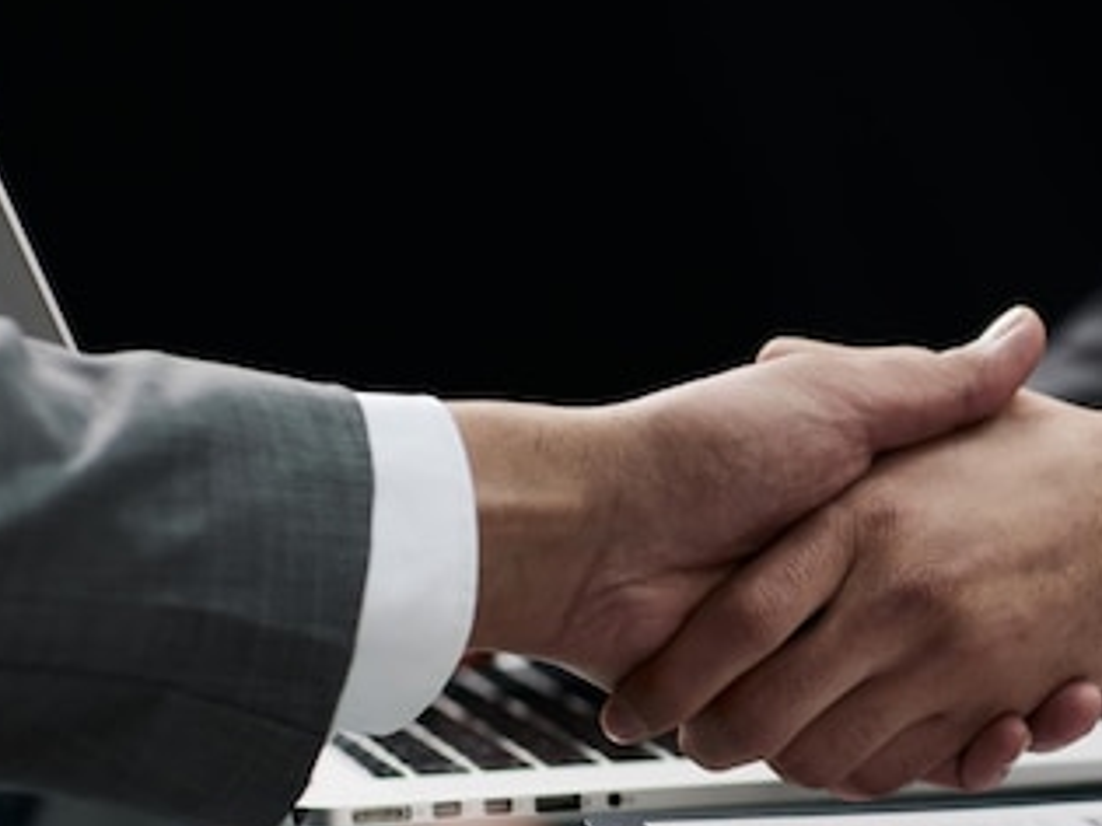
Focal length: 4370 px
Give me the range from the camera to the point at (960, 474). In cm, please. A rough figure will do. Format: JSON

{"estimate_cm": 112}

what depth is the white shirt cuff located at (411, 565) at
In cm, please. A rough figure will do. Format: JSON

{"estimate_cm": 98}

How far away does the point at (288, 607) sit from the point where this was shot (cm)? A rough figure will do. Format: JSON

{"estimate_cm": 94}

